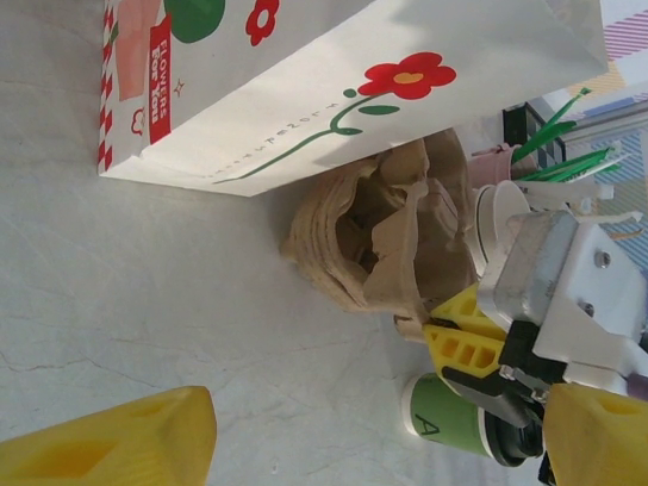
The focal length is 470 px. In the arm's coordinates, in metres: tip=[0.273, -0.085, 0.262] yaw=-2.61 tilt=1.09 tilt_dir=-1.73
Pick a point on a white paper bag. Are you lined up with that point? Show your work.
White paper bag: pixel (266, 64)
Spot straight below the gripper: (12, 389)
Error right in the picture ≈ 0.014 m
Error up in the picture ≈ 0.119 m
Picture right, in the arm's axes = (cos(yaw), sin(yaw)) = (cos(-2.61), sin(-2.61)) = (-0.862, -0.507)
Picture up, in the arm's axes = (-sin(yaw), cos(yaw)) = (0.507, -0.862)
Move = error right * picture right + error up * picture up = 0.014 * (-0.862, -0.507) + 0.119 * (0.507, -0.862) = (0.048, -0.110) m
Target = tip + move = (0.273, -0.085) + (0.048, -0.110) = (0.321, -0.195) m
Distance to move = sqrt(0.048^2 + (-0.110)^2) = 0.120 m
Lined up (within 0.02 m)? 0.120 >= 0.02, so no
